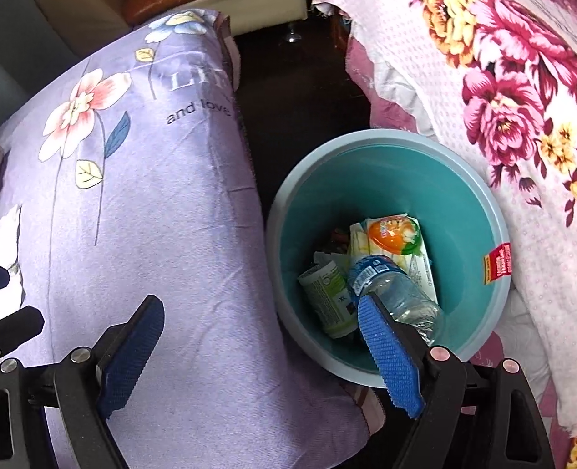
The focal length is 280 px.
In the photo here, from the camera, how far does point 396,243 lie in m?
0.327

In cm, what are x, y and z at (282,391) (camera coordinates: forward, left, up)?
(15.0, 0.2, -9.5)

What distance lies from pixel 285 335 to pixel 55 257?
0.222m

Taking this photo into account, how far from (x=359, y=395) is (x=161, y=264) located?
20.3cm

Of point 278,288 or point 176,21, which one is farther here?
point 176,21

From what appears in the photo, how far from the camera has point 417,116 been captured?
417mm

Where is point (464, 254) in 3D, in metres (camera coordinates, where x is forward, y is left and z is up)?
(0.277, -0.204, -0.024)

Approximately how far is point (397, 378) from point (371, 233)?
284mm

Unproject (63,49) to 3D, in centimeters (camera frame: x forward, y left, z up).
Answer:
(53.6, 71.9, 60.7)

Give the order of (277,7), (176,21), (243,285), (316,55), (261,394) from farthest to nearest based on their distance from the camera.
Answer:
(316,55) > (277,7) > (176,21) > (243,285) > (261,394)

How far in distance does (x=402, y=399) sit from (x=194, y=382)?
0.426ft

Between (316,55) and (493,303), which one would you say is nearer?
(493,303)

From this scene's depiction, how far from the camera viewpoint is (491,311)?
0.193 meters

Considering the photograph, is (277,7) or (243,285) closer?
(243,285)

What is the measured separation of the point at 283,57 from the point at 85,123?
38.28 inches

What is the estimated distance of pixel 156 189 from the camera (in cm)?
20.1

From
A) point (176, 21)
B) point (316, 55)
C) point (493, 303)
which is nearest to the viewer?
point (493, 303)

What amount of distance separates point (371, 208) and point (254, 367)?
0.287 metres

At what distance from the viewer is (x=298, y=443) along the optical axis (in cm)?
13.7

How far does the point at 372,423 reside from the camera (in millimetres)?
223

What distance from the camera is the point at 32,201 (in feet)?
0.730

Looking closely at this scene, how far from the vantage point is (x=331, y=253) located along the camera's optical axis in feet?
1.241

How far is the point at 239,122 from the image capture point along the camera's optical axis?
0.864 ft
